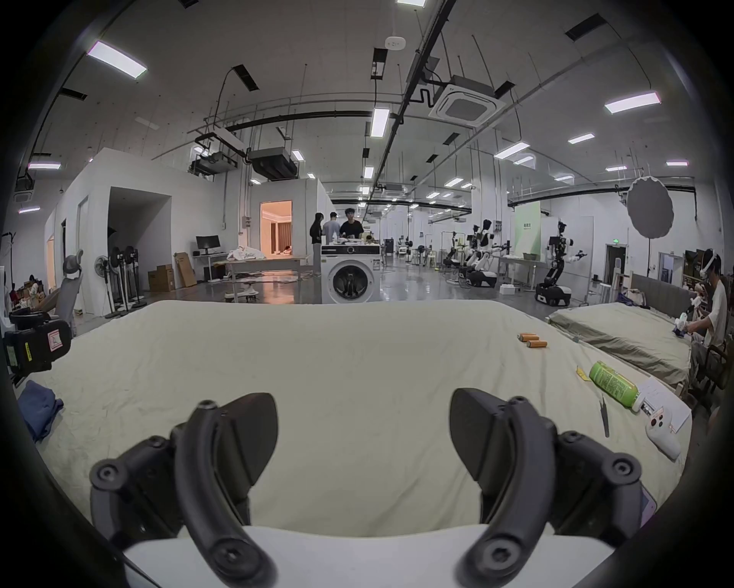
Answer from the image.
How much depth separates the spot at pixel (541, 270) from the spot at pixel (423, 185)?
3.86 m.

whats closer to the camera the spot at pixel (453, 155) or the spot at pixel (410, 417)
The spot at pixel (410, 417).

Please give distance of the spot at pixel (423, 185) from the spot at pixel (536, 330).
8.68 m.

